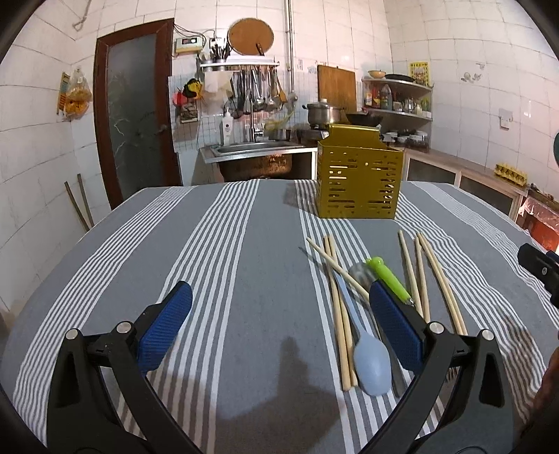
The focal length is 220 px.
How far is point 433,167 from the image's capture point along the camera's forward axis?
1.295 metres

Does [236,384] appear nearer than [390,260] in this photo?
Yes

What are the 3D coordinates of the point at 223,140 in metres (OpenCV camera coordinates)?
(-0.406, -0.602, 1.465)

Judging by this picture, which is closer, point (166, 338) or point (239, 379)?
point (166, 338)

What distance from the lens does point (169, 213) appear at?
1.319 ft

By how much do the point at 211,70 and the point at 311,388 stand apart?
5.389ft

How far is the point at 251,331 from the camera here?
0.178 metres

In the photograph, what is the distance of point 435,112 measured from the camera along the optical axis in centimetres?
150.9

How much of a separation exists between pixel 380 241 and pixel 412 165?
158.8 cm

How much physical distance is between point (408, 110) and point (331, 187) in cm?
195.3

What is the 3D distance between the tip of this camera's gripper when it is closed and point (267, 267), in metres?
0.133

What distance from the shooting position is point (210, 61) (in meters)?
1.141

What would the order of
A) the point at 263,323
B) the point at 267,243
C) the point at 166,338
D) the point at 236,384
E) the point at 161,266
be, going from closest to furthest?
the point at 166,338 < the point at 236,384 < the point at 263,323 < the point at 161,266 < the point at 267,243

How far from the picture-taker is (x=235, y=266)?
26.3 centimetres

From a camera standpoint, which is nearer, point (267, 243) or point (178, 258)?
point (178, 258)

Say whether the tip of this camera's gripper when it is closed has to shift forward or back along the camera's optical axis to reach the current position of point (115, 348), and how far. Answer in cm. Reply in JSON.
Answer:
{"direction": "back", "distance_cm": 8.2}

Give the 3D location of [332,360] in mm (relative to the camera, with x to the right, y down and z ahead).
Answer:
(44, 114, 148)

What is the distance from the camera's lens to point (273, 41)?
1268mm

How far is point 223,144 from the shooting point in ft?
4.852

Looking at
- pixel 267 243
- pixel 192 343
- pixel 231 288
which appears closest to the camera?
pixel 192 343

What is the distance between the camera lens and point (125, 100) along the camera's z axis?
109.0cm

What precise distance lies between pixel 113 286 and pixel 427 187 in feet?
2.418

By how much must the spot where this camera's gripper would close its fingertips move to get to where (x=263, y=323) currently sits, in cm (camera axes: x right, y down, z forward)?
(-1.5, 6.0, 5.6)

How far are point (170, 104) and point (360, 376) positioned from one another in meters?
1.704

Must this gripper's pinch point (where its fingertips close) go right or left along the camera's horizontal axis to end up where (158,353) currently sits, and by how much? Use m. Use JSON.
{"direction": "left", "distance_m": 0.049}

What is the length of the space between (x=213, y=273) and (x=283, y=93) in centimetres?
161.2

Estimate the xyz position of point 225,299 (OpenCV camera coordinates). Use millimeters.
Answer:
(-56, 81, 213)
